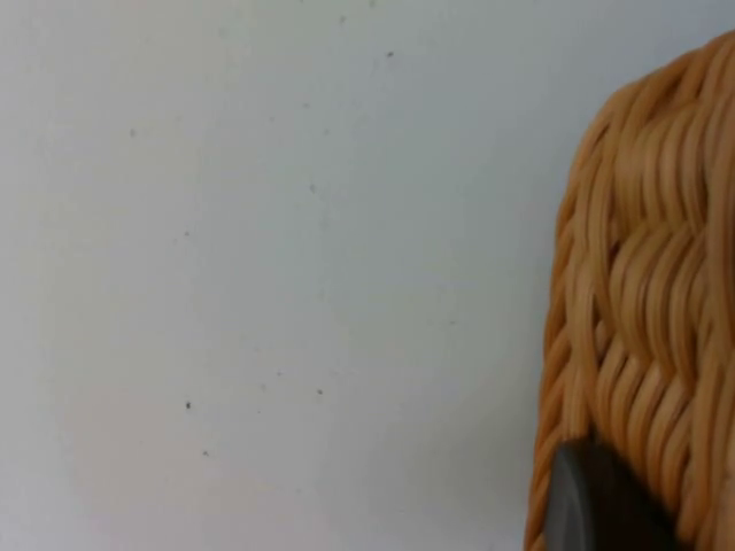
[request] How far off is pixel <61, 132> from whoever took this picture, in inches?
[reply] 6.9
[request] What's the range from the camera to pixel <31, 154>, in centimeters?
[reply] 17.3
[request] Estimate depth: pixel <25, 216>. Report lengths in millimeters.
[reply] 173
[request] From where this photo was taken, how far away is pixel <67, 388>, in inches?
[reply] 7.1
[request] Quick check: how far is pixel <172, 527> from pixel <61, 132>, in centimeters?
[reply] 10.8
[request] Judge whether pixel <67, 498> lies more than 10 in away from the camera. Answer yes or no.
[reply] no
